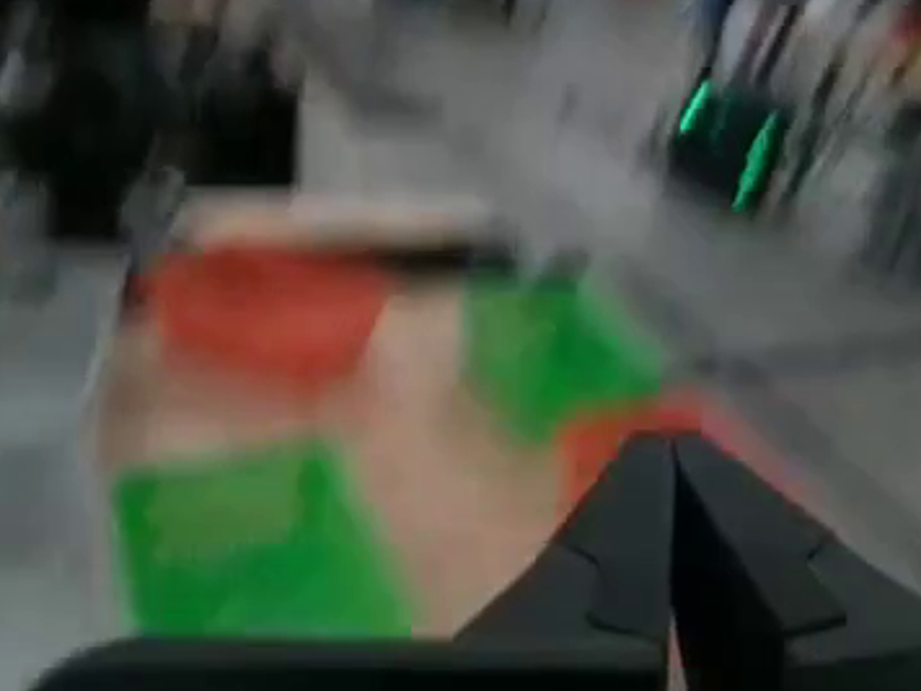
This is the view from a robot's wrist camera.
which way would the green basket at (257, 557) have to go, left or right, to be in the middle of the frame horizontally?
Right.
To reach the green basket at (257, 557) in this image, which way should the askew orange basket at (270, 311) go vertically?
Down.
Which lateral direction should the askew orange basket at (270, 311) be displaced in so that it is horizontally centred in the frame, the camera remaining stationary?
Right.
